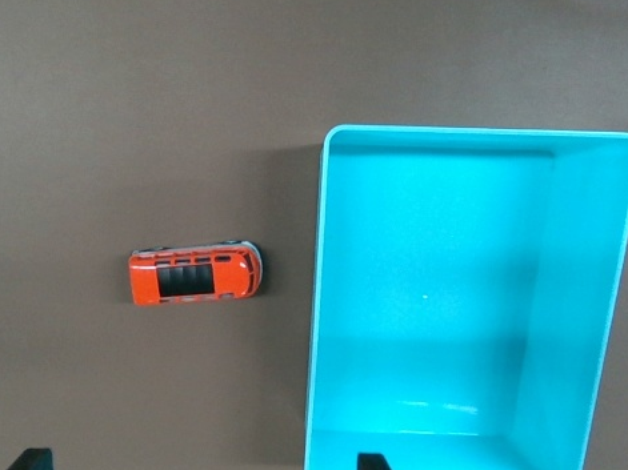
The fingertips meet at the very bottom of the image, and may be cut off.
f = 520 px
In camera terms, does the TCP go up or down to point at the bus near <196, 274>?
Up
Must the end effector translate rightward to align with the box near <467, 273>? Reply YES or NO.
YES
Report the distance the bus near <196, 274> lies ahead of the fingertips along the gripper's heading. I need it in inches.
12.0 inches
